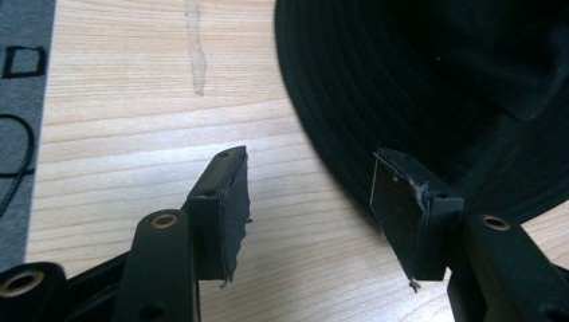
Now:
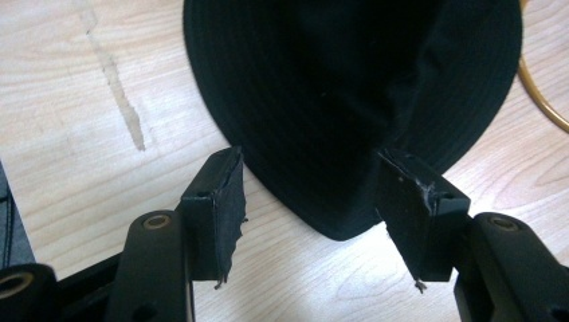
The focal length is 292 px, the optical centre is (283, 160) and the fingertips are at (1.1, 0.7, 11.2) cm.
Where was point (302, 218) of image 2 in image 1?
[368, 211]
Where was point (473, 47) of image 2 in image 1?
out of view
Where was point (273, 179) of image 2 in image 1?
[341, 159]
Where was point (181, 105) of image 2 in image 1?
[256, 64]
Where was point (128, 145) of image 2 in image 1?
[185, 86]
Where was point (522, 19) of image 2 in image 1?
out of view
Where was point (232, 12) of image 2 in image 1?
out of view
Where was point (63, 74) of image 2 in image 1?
[146, 7]
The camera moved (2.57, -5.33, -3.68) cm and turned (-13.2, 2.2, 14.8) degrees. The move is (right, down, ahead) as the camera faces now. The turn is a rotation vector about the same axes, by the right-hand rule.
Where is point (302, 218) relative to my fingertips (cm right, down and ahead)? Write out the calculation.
Match in image 1: (368, 211)
Lens distortion: small
With the camera's turn undone = (368, 211) rotated by (13.2, -2.2, -14.8) degrees = (357, 122)
Disparity in y = 122 − 218 = -96 px
Pixels from centre = 122 − 160 = -38 px
Depth = (focal length × move down − pixels from centre × move ahead) / disparity = (292 × (-5.33) − (-38) × (-3.68)) / (-96) = (-1556.36 − 139.84) / (-96) = -1696.2 / (-96) = 17.7 cm
Right of the camera = (x − centre x) × depth / focal length = (302 − 283) × 17.7 / 292 = 1.2 cm
Down from the camera = (y − centre y) × depth / focal length = (218 − 160) × 17.7 / 292 = 3.5 cm
From the fingertips = (right, down, depth) − fingertips = (1.2, 3.5, 17.7) − (1.1, 0.7, 11.2) = (0.1, 2.8, 6.5) cm
If I closed now, would that point be between the fingertips? no
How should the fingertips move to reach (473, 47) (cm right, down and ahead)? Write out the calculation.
Match in image 1: out of view, so can't triangulate
Depth by eye ≈ 21.2 cm
Right of the camera ≈ 14.0 cm
Down from the camera ≈ -8.3 cm
From the fingertips = (right, down, depth) − fingertips = (14.0, -8.3, 21.2) − (1.1, 0.7, 11.2) = (12.9, -9.0, 10.0) cm
If I closed now, would that point be between the fingertips? no
